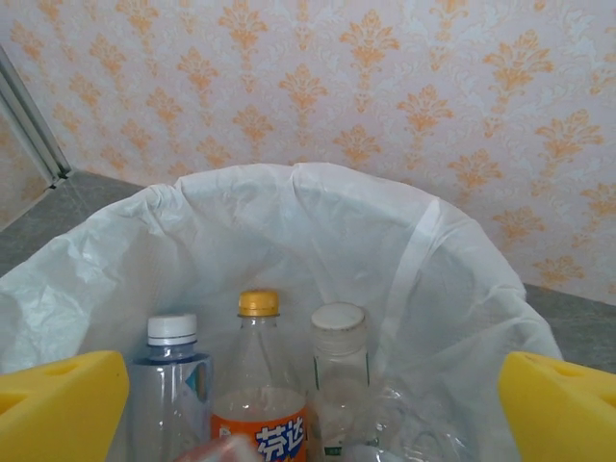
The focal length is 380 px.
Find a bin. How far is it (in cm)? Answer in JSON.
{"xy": [385, 221], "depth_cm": 21.7}
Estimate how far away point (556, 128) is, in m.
0.374
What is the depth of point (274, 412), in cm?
25.7
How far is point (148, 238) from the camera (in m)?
0.216
